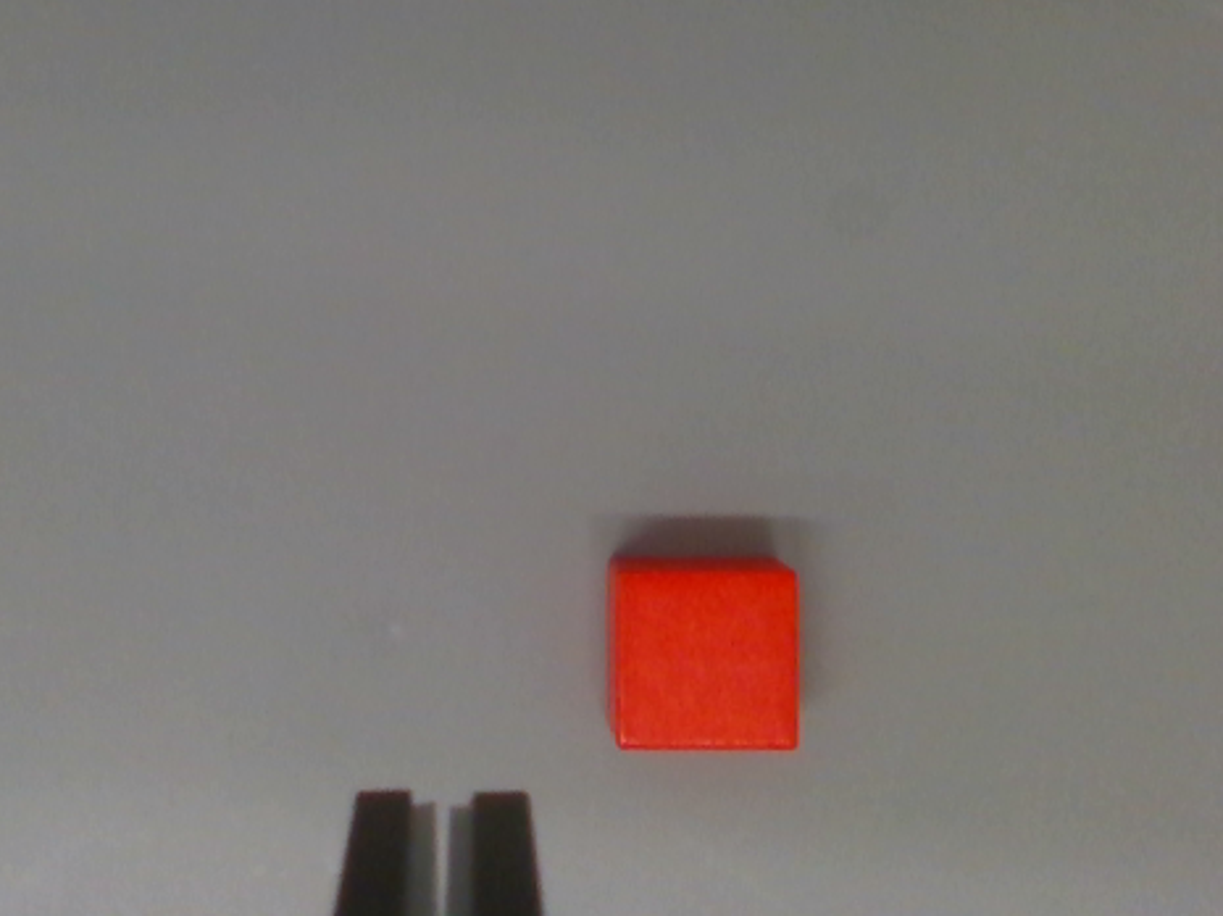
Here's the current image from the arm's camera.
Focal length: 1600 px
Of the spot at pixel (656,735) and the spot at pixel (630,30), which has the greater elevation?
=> The spot at pixel (656,735)
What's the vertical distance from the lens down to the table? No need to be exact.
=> Approx. 410 mm
